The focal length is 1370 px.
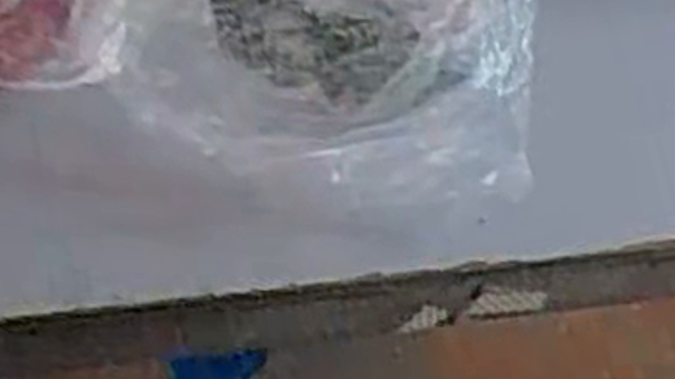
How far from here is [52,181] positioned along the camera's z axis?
718 mm

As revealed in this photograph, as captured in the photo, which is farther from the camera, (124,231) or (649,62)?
(649,62)

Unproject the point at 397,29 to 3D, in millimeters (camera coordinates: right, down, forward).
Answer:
(34, -92, 789)

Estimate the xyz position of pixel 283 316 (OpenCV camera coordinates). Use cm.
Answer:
(-2.6, 6.3, 68.6)

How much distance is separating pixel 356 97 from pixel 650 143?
179 millimetres

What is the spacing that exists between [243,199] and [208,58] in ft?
0.426

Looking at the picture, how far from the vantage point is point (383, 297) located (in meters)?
0.691

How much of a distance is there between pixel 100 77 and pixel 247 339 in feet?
0.532

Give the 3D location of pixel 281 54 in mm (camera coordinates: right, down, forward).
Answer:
(-32, -79, 811)

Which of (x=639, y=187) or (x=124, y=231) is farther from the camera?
(x=639, y=187)

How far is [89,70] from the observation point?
0.735 m

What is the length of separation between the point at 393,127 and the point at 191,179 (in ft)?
0.353

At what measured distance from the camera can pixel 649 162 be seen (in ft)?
2.619

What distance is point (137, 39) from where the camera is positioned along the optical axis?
0.768 m

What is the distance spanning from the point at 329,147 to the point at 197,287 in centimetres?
9.9

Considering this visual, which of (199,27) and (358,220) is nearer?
(358,220)

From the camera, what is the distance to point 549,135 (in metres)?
0.772

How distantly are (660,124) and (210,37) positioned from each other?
272 millimetres

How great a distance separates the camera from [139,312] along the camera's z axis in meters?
0.678

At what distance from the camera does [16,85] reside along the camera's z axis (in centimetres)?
74.3

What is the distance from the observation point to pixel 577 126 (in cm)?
78.9
